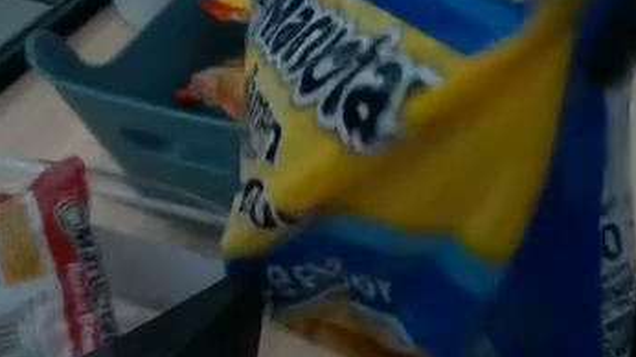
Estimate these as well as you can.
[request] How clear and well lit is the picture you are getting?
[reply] Dim and blurry
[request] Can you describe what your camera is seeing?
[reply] A large snack packet is up close in front of a bin holding other packets, with another packet at the left on a light surface.
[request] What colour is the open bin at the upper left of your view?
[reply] Dark teal
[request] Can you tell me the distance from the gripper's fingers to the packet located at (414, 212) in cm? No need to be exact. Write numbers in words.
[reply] Four centimetres
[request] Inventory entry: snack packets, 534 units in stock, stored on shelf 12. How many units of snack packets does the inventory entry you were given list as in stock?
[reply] 534 units
